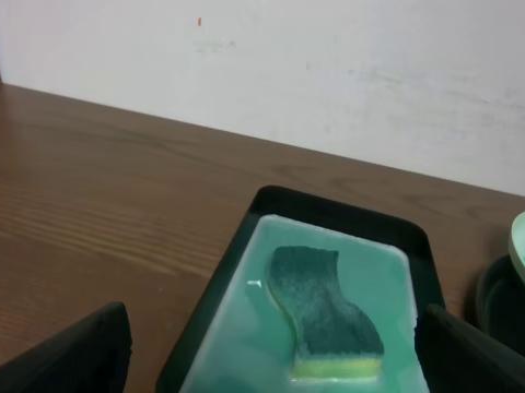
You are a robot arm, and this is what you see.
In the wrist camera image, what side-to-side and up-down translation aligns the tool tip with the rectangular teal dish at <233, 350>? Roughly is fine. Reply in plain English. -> You'd go 3 centimetres to the left and 14 centimetres down.
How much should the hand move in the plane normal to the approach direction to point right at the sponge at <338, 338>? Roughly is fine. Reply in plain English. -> Aligning the claw with the sponge at <338, 338> in the gripper frame takes 5 centimetres to the right and 14 centimetres down.
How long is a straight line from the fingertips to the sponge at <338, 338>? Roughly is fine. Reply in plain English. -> The sponge at <338, 338> is 20 centimetres away.
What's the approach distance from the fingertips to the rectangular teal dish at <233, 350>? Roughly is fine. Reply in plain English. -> The rectangular teal dish at <233, 350>: 11 centimetres.
